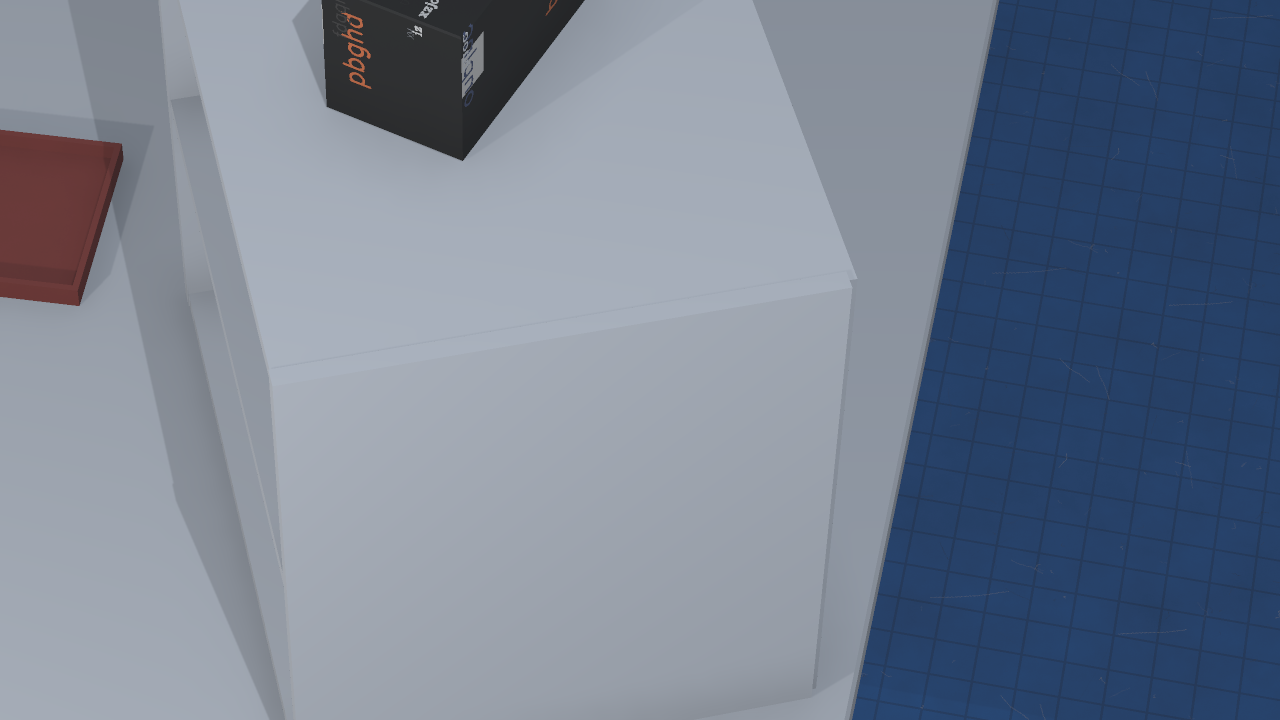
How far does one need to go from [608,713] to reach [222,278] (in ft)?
0.862

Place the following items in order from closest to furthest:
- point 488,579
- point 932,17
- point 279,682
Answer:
point 488,579, point 279,682, point 932,17

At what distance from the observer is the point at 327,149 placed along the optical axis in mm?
1644

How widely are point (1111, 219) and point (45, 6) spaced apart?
1.061 metres

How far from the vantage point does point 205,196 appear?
71.33 inches

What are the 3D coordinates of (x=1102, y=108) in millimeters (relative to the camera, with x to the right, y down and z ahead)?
(351, -191, 2994)

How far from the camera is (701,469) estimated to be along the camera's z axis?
1667 millimetres

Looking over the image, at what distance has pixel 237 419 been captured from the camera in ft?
6.248

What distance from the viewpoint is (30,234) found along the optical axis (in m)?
1.987

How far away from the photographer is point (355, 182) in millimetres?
1632

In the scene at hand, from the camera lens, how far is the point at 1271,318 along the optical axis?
112.61 inches

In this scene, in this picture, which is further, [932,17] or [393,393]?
[932,17]

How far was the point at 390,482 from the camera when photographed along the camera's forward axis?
5.324 ft

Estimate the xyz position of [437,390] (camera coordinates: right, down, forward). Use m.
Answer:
(-0.081, 0.012, 1.586)

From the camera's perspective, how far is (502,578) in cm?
169.1

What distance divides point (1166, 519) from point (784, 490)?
1.089 m

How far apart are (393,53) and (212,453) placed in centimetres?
35.2

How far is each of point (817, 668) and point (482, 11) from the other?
0.382 meters

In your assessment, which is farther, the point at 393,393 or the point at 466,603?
the point at 466,603

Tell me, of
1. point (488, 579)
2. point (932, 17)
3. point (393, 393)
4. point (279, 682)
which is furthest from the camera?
point (932, 17)

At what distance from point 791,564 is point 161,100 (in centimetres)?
50.3

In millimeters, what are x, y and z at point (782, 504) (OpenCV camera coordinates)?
(61, 62, 1700)
